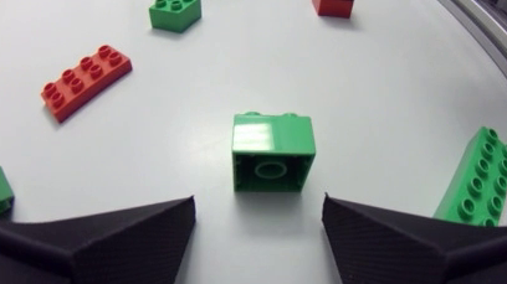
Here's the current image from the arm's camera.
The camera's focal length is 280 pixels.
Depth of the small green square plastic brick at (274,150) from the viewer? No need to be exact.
~4in.
